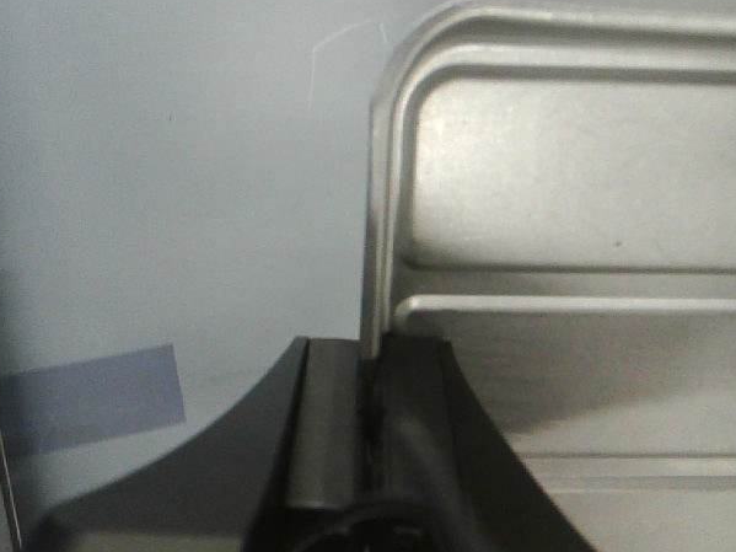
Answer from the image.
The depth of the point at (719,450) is 14 cm.
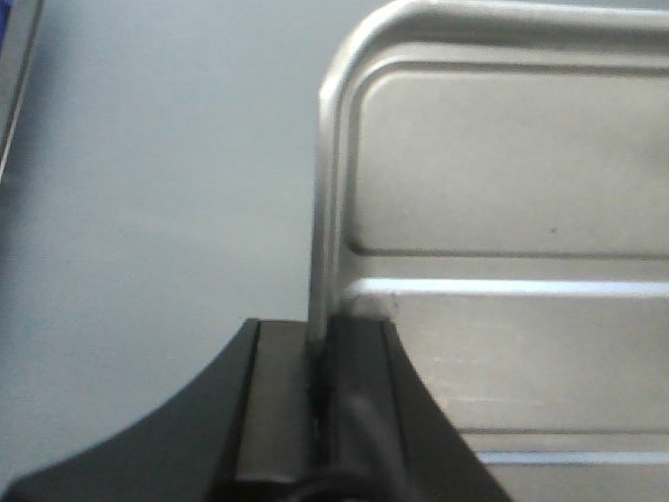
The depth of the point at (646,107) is 13 cm.
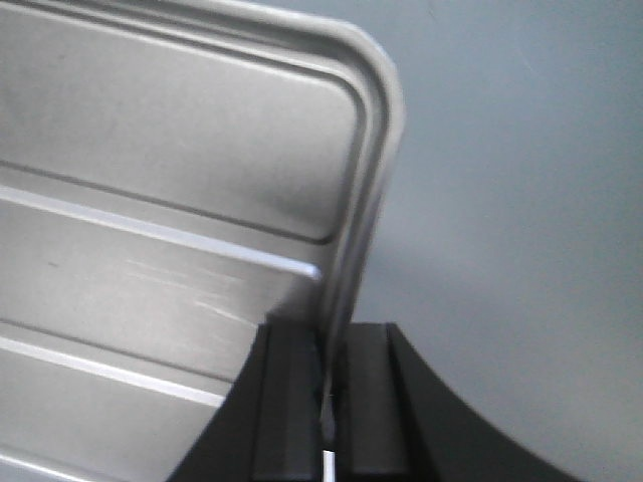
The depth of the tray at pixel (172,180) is 11 cm.
